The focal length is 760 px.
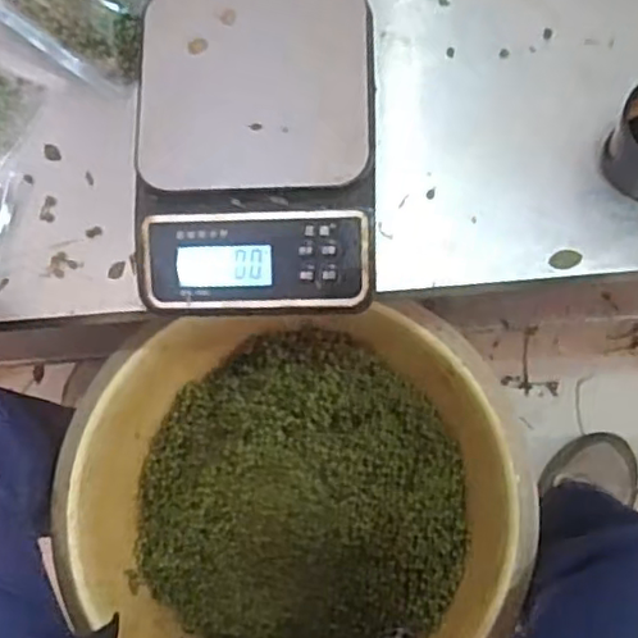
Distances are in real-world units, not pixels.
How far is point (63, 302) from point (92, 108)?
0.147 meters

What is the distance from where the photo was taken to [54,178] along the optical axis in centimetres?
53.5

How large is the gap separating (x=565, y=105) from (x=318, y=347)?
28.0 cm

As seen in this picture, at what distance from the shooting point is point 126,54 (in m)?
0.541

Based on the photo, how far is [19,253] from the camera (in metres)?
0.513

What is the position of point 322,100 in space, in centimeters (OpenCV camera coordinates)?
(0.2, -13.4, 47.2)

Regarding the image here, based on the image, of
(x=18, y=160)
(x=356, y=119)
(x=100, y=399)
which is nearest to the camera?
(x=356, y=119)

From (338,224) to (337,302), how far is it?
1.95 inches

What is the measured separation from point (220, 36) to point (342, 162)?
120 millimetres

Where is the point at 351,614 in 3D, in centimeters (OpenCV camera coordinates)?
(2.8, 25.6, 64.7)

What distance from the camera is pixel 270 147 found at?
1.545 feet

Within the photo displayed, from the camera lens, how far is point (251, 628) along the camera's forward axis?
0.641 meters

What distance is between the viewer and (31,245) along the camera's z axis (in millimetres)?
515

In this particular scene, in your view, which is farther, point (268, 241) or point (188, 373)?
point (188, 373)

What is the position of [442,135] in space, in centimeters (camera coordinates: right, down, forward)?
(8.4, -12.4, 52.3)

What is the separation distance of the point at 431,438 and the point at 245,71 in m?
0.352

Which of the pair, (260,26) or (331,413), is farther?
(331,413)

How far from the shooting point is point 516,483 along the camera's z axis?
1.910 feet

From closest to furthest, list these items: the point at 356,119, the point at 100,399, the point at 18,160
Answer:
the point at 356,119 < the point at 18,160 < the point at 100,399

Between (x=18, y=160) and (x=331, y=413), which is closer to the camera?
(x=18, y=160)

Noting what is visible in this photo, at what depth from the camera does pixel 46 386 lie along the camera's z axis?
3.222 ft

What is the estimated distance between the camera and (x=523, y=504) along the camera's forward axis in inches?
22.68

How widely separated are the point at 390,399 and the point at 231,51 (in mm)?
335
